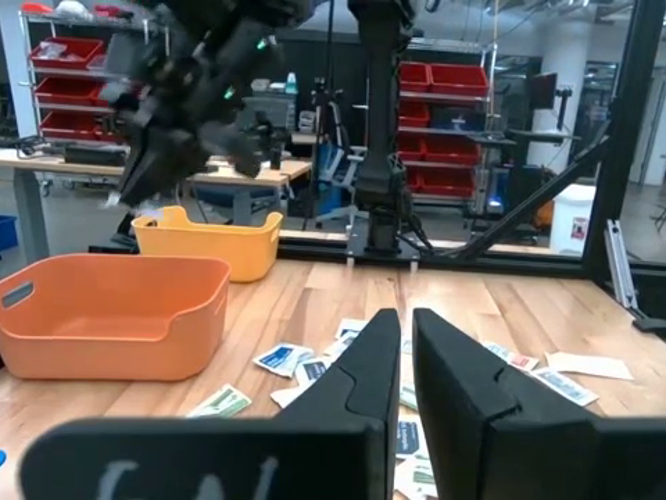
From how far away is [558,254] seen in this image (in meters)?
0.794

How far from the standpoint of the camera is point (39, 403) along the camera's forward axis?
0.397 m

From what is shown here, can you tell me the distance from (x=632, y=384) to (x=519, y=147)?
3834 millimetres

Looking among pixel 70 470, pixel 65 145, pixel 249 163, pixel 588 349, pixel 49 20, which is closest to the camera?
pixel 70 470

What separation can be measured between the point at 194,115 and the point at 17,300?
257 millimetres

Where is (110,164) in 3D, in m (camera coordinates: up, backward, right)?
(0.387, -2.113, -1.005)

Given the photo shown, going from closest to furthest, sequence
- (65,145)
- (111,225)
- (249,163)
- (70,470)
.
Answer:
(70,470) → (249,163) → (65,145) → (111,225)

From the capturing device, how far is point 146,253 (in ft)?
2.168

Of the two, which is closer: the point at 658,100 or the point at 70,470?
the point at 70,470

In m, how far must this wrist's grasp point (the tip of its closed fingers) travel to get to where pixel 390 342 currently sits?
0.026

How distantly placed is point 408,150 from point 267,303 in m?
4.017

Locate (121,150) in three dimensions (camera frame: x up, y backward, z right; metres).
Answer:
(0.452, -2.124, -0.961)

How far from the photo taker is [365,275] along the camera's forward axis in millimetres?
715

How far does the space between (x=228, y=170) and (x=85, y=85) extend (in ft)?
10.720

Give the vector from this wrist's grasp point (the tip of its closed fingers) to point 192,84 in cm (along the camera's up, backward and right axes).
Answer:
(16.6, -29.7, -14.2)

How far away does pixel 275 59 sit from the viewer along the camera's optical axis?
448 mm

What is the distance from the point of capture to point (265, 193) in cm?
237.3

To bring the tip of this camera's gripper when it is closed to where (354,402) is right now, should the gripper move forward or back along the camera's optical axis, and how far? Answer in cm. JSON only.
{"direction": "back", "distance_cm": 4.6}

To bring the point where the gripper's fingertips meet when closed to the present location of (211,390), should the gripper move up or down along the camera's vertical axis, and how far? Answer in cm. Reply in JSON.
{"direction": "down", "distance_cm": 10.9}

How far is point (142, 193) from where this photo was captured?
1.375 ft

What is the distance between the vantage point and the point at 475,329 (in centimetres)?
54.9

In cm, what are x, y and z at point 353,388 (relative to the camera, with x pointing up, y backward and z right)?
(-2.0, -6.6, 0.3)

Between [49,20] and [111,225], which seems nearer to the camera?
[111,225]

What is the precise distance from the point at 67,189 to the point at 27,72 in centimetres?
127.6

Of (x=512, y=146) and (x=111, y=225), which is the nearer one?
(x=111, y=225)

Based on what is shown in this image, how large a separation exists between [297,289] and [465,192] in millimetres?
4000

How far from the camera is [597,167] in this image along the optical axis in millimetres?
726
